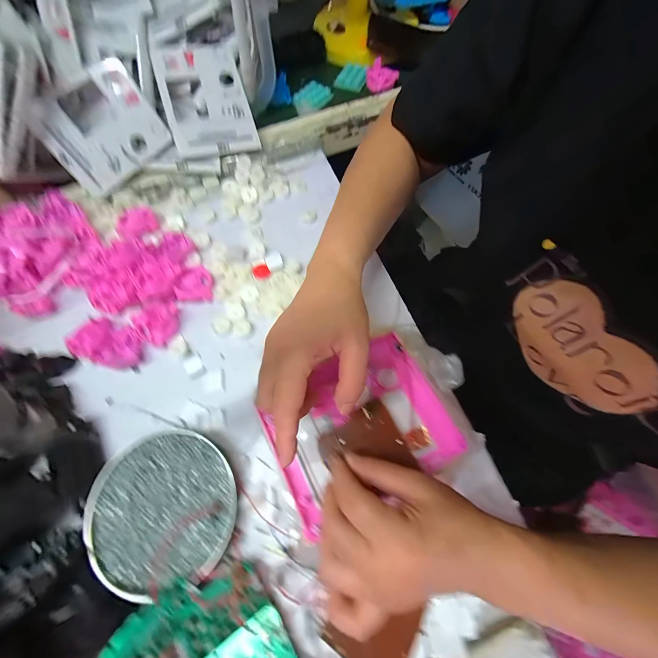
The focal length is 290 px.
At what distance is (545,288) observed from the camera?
8.48 inches

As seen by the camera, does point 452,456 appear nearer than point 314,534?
No

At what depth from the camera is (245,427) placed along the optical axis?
0.32 meters

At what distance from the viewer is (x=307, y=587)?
26.0cm

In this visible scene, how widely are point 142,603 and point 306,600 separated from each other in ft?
0.46

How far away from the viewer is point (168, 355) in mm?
349

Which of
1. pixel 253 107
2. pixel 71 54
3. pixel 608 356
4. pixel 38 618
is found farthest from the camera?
pixel 253 107

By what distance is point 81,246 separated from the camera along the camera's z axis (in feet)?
1.20

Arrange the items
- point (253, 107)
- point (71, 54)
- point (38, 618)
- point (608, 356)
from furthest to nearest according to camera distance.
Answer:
1. point (253, 107)
2. point (71, 54)
3. point (38, 618)
4. point (608, 356)

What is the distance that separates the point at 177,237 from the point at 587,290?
1.461ft

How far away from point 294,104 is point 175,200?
0.847ft

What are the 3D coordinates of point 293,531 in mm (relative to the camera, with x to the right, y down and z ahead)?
(-33, 185, 265)

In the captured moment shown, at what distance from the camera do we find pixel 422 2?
1.735 feet

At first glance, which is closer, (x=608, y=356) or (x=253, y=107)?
(x=608, y=356)

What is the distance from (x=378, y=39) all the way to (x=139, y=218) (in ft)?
1.55

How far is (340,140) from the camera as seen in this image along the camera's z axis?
1.592 feet

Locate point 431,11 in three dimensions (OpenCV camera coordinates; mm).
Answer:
(192, -598, 546)

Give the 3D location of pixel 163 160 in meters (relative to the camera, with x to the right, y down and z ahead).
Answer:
(-0.244, -0.247, 0.425)

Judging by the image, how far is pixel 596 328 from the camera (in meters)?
0.20

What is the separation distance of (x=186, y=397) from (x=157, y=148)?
0.36 meters

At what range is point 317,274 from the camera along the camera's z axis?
0.23 m

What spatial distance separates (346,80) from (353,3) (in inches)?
5.78
